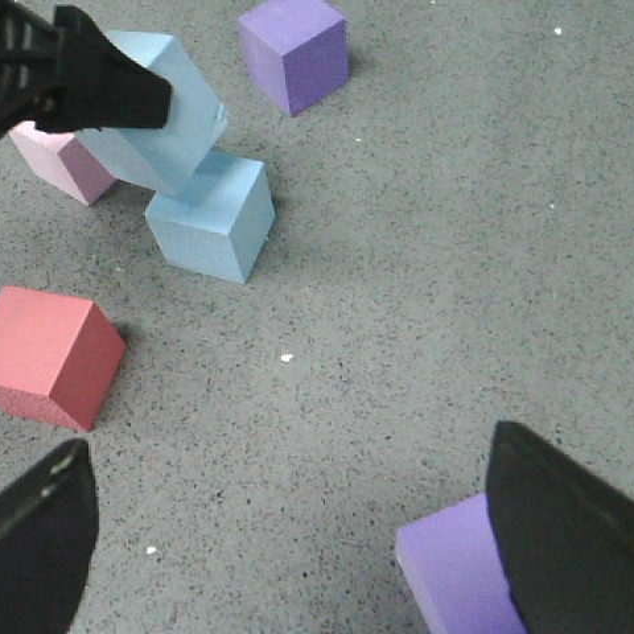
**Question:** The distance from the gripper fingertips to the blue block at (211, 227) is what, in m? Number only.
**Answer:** 0.297

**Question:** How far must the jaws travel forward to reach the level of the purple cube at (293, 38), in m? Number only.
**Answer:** 0.420

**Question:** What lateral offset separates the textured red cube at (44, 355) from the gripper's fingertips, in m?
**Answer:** left by 0.140

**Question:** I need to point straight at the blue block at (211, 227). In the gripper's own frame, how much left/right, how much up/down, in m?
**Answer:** left by 0.050, down by 0.026

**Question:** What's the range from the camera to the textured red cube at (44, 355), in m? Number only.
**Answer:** 0.366

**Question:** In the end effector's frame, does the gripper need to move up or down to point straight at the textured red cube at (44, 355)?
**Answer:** down

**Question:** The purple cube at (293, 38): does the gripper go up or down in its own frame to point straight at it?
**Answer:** up

